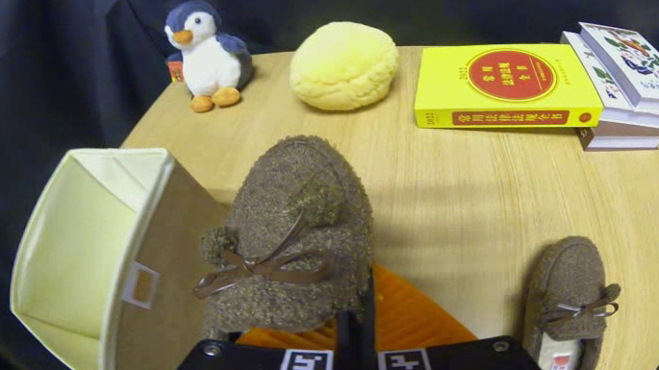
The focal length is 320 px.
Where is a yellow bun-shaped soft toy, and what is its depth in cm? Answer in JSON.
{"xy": [342, 66], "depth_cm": 42.0}
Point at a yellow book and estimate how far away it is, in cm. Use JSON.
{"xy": [492, 86], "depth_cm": 40.0}
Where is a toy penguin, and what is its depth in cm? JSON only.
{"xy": [215, 52], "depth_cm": 49.6}
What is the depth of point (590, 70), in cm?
37.3
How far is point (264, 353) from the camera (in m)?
0.06
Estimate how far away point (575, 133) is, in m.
0.37
